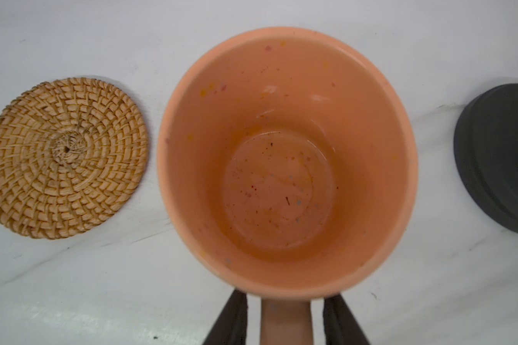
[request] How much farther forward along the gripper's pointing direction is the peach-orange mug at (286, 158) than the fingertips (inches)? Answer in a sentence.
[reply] Measured along the approach axis, the fingertips are short of the peach-orange mug at (286, 158) by 3.6 in.
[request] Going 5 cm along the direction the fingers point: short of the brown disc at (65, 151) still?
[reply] Yes.
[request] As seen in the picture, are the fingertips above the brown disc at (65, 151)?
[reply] No.
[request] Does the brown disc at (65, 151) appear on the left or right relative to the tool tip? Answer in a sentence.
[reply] In this image, the brown disc at (65, 151) sits on the gripper's left.
